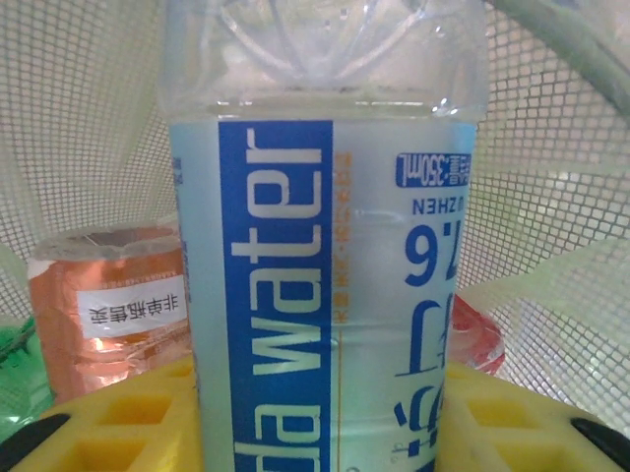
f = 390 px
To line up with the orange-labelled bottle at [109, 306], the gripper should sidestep left.
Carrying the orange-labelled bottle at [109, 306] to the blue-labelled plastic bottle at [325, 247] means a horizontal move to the right in the frame.
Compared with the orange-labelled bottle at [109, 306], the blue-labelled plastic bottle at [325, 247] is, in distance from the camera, closer.
